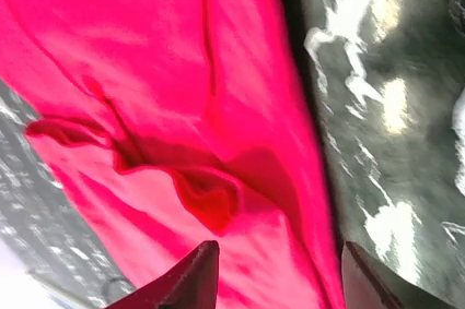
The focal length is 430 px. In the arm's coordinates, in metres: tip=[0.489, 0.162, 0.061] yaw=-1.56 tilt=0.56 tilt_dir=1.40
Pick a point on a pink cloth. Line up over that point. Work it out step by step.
Pink cloth: at (140, 35)
Going straight down, the gripper lands at: (344, 166)
Gap right in the picture ~ -0.090 m
Gap up in the picture ~ 0.042 m
Picture right, in the arm's axes = (cos(yaw), sin(yaw)) = (cos(-1.56), sin(-1.56)) = (0.011, -1.000)
Picture up, in the arm's axes = (-sin(yaw), cos(yaw)) = (1.000, 0.011)
Move = gap right * picture right + gap up * picture up = -0.090 * (0.011, -1.000) + 0.042 * (1.000, 0.011) = (0.041, 0.090) m
Target = tip + move = (0.489, 0.162) + (0.041, 0.090) = (0.530, 0.252) m
Length of the move = sqrt(0.041**2 + 0.090**2) = 0.099 m
Lined up before moving (within 0.02 m)? 0.099 >= 0.02, so no
